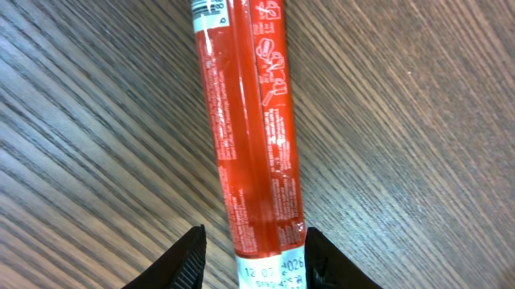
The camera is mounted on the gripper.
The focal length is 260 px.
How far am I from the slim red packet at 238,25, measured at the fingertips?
7.2 cm
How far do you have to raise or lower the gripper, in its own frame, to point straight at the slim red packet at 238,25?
7.1 cm up
